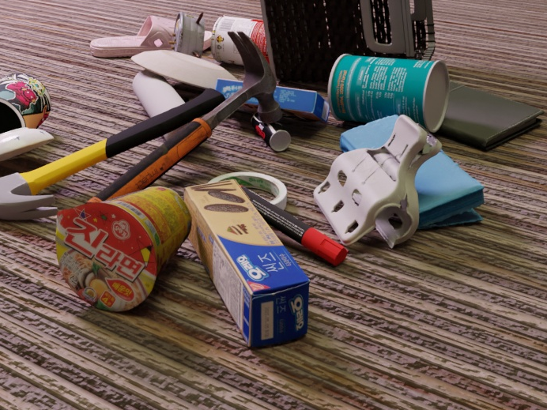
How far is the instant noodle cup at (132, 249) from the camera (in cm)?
68.0
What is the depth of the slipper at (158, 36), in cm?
139.5
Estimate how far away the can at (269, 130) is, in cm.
99.9
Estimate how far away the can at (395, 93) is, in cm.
103.3
